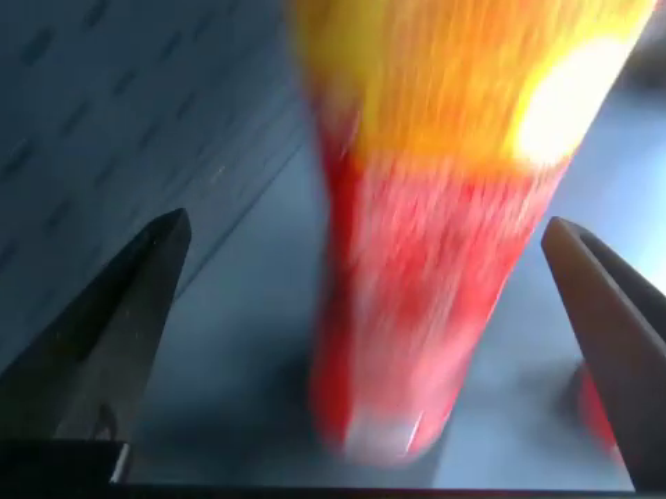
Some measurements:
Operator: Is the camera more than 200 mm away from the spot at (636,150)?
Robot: Yes
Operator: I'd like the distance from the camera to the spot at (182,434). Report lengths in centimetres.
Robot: 20.2
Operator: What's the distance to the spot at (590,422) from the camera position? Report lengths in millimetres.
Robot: 205
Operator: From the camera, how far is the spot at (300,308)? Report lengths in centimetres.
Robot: 24.6
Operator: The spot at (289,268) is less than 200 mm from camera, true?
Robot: No
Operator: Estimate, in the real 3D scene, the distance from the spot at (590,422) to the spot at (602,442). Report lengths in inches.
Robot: 0.4
